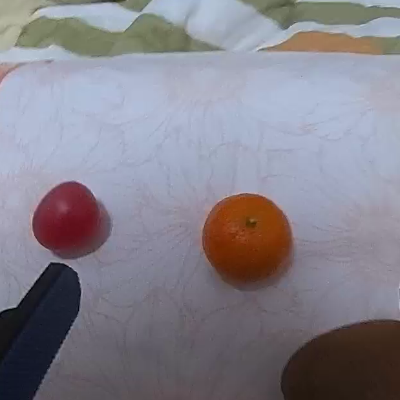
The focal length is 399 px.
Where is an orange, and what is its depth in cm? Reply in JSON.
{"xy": [247, 236], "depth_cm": 15.1}
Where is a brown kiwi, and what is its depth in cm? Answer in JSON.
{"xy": [358, 384], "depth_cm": 11.3}
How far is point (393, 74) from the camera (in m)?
0.238
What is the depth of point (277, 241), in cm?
15.4
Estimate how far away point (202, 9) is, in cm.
47.8
